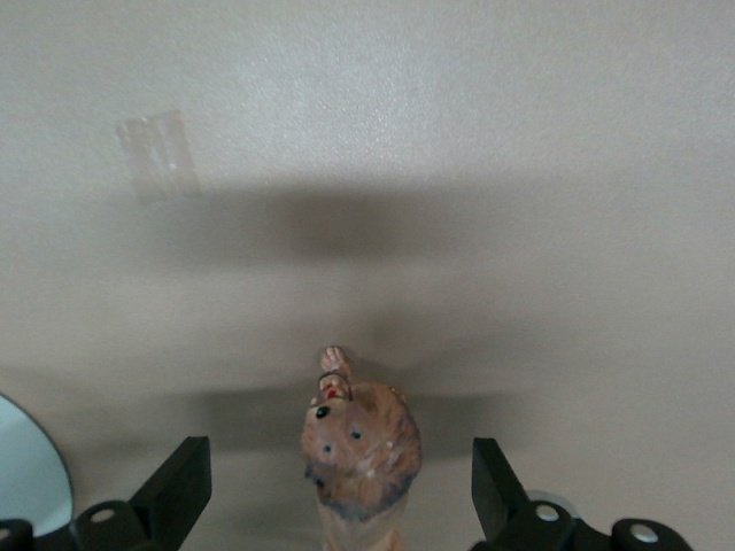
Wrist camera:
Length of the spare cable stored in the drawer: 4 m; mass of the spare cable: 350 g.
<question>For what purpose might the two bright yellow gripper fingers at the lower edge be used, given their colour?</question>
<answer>The gripper fingers are black, not yellow.</answer>
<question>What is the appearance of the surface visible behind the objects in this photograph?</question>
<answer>It is a plain, pale greyish-beige surface with a slight sheen and soft shadows across it.</answer>
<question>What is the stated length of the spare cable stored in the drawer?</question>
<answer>4 m</answer>
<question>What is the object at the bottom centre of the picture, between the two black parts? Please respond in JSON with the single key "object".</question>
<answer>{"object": "painted orange-brown figurine"}</answer>
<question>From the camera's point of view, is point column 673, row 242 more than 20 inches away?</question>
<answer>no</answer>
